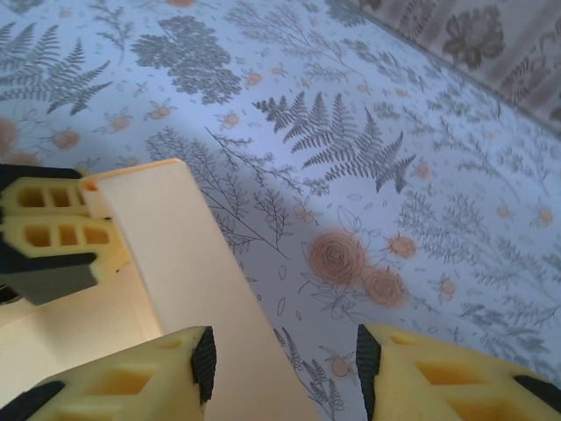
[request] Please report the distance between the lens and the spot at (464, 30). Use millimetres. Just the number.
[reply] 381
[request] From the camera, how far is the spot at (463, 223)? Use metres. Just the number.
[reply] 0.293
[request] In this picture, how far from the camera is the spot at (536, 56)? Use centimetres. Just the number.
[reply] 35.4
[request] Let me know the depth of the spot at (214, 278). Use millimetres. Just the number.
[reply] 136
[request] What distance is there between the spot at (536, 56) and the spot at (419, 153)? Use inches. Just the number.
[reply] 7.0
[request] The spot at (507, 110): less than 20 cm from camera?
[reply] No.
